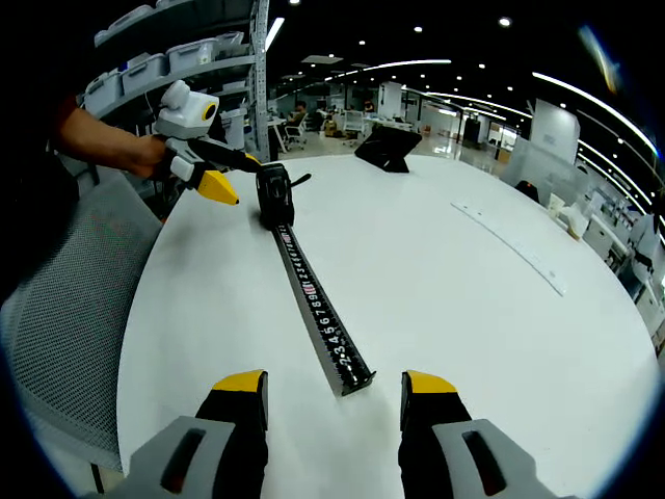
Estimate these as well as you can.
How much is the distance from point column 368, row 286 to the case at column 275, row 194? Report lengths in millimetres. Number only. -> 174
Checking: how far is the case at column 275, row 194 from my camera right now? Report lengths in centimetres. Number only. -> 28.2
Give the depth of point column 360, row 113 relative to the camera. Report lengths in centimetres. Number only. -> 428.8
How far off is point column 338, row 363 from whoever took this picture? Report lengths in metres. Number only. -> 0.148
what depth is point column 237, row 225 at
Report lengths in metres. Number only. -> 0.324
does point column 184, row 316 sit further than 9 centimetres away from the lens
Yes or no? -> Yes
